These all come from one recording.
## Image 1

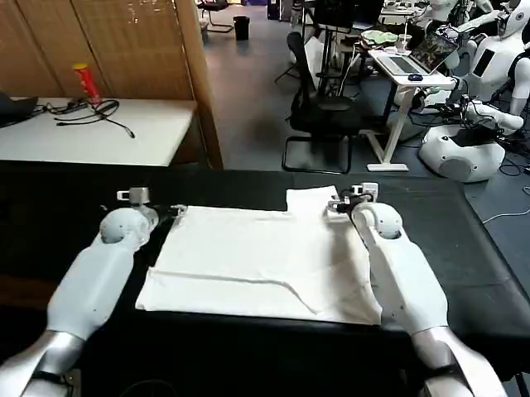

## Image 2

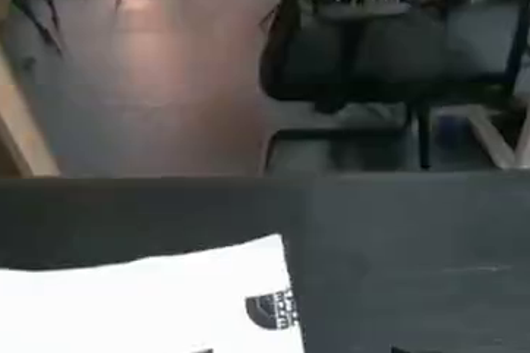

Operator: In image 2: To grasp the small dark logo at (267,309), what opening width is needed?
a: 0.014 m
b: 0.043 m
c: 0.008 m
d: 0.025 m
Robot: d
